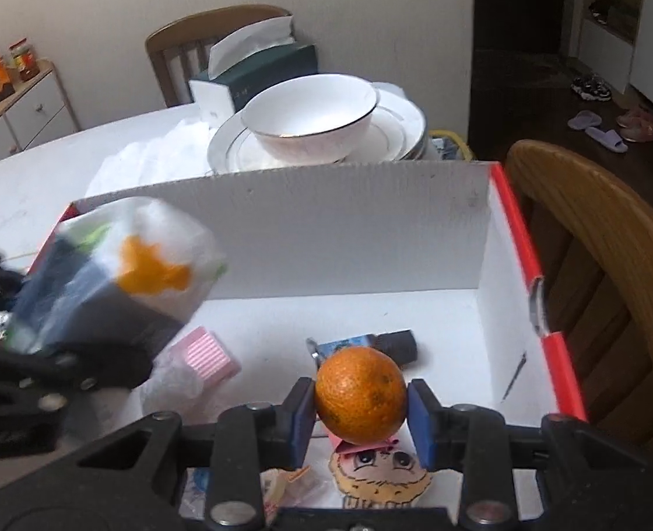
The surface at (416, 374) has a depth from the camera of 26.0 centimetres.
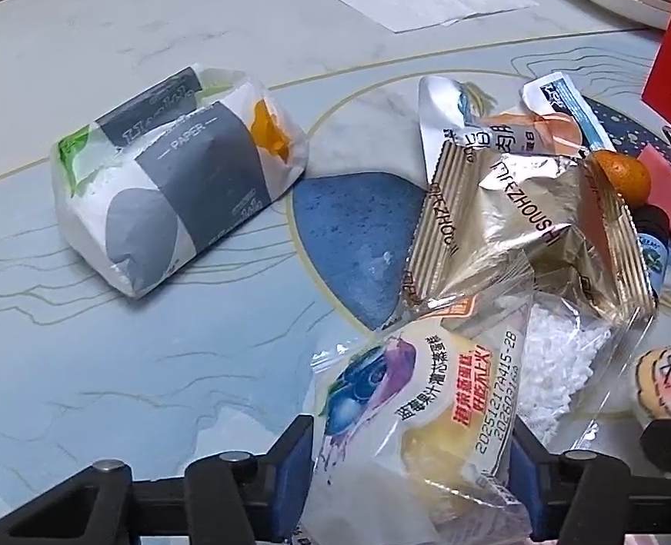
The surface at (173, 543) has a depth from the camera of 16.1 centimetres.
